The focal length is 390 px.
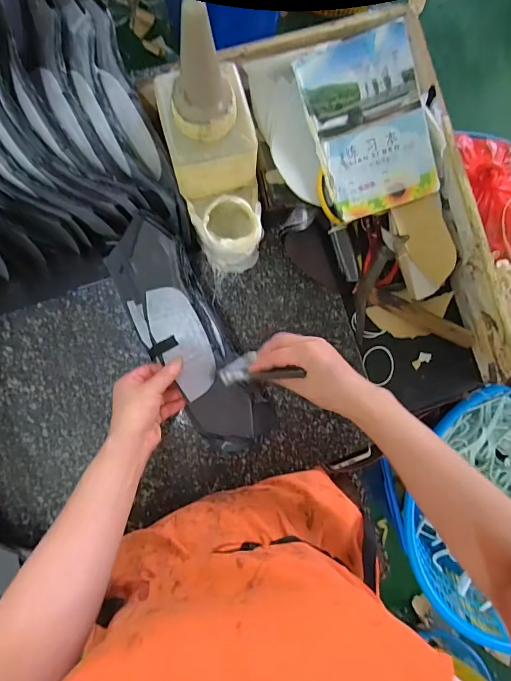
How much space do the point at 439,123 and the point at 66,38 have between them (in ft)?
1.502

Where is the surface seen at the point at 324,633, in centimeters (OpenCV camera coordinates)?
(3.5, 14.9, 19.8)

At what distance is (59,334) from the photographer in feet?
1.746

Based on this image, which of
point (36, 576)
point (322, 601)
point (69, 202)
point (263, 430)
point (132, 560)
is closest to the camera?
point (322, 601)

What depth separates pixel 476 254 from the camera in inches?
20.60

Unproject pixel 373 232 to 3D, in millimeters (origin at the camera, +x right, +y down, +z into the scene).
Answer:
(173, -159, 572)

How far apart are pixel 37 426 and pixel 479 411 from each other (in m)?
0.795

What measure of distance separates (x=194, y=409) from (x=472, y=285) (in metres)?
0.420

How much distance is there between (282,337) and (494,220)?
1.665 feet

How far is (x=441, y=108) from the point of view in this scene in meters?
0.506

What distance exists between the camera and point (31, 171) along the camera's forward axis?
440 millimetres

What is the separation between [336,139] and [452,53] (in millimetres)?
1212

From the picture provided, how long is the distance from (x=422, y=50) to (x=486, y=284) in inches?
12.22

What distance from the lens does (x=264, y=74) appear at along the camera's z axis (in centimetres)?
49.8

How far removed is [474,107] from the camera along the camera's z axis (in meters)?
1.377

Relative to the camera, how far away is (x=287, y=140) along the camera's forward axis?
0.504m

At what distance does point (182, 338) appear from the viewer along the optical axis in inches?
18.65

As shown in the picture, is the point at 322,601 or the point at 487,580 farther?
the point at 487,580

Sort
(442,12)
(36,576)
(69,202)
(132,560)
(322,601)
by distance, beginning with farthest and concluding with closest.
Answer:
1. (442,12)
2. (69,202)
3. (132,560)
4. (36,576)
5. (322,601)

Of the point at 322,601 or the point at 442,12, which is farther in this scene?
the point at 442,12

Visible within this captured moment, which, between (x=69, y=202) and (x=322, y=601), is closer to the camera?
(x=322, y=601)

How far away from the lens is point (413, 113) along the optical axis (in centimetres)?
49.1

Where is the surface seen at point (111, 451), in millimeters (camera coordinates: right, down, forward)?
(-143, 110, 386)
